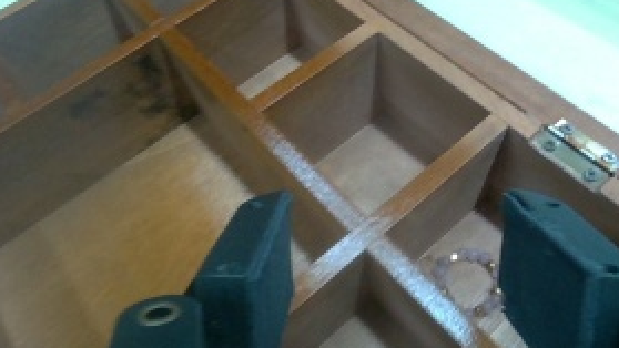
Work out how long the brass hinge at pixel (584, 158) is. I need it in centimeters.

2.5

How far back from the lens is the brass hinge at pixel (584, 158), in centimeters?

15.1

